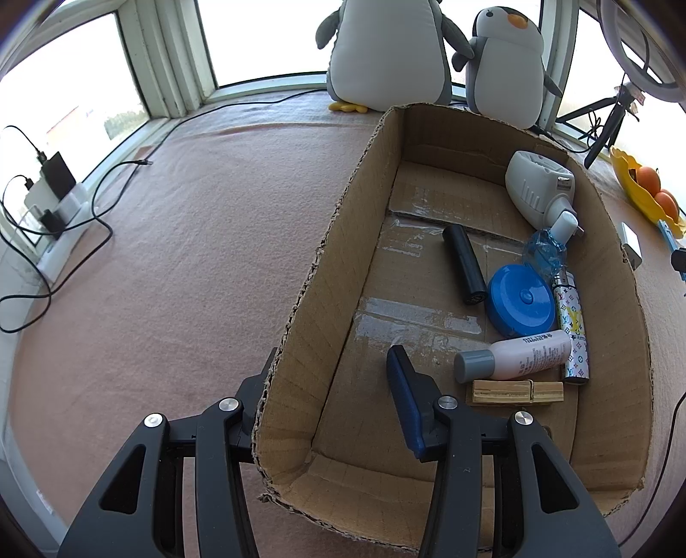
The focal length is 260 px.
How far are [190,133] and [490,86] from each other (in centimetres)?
46.3

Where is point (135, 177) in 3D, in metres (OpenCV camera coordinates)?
(-0.296, -0.157, 0.276)

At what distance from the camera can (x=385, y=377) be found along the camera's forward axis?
0.406 ft

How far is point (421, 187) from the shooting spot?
0.641 feet

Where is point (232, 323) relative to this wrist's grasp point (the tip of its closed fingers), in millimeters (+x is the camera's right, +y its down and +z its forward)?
(-64, -12, 19)

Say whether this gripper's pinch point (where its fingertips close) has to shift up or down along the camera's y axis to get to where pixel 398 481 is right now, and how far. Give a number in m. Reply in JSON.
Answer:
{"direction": "down", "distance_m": 0.055}

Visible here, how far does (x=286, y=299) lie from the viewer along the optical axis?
0.156 metres

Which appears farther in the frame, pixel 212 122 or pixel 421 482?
pixel 212 122

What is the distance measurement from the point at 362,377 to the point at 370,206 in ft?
0.302

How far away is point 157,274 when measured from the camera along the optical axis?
0.576ft

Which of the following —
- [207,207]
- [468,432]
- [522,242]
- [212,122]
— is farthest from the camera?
[212,122]

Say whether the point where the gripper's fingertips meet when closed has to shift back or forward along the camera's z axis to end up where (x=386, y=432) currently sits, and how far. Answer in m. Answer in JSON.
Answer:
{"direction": "back", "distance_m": 0.021}

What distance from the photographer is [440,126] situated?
185 mm

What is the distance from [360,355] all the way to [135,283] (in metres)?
0.188

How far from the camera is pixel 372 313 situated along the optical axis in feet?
0.470

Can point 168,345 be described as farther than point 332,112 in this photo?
No

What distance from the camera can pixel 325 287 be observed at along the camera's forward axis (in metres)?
0.100

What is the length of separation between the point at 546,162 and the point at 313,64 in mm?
443

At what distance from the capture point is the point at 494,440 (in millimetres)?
60

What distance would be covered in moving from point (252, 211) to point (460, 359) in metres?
0.183

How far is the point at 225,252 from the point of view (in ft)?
0.591

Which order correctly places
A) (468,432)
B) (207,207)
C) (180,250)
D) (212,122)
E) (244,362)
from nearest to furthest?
(468,432), (244,362), (180,250), (207,207), (212,122)

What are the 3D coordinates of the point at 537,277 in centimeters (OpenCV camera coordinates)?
(12.6, -0.5, 13.3)

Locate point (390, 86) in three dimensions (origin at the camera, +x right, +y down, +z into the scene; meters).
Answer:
(0.068, -0.257, 0.266)

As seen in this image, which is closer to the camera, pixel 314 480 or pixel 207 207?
pixel 314 480

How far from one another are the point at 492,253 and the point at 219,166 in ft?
0.908

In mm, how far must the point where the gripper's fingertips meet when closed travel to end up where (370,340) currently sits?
19
